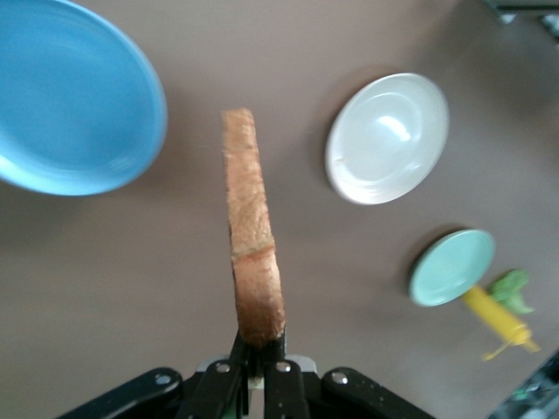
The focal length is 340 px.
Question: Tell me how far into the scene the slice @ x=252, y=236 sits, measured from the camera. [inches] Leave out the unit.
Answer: 5.2

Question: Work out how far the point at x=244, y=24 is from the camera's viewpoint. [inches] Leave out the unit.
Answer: 15.1

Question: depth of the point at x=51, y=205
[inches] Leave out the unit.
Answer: 16.2

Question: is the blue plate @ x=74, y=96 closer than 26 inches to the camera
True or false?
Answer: True

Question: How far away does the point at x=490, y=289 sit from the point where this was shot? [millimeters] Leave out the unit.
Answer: 858

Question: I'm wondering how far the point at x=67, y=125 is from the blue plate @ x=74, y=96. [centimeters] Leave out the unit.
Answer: 3.3

